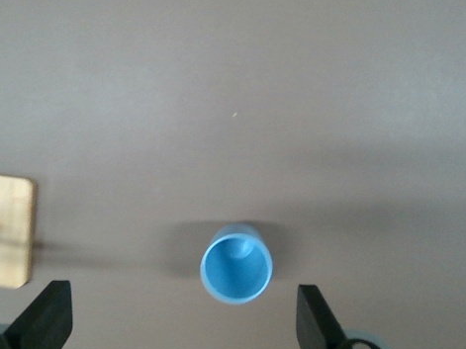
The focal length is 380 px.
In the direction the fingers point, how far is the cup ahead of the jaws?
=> 0.337 m.
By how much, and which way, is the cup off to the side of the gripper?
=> 0.046 m to the right.
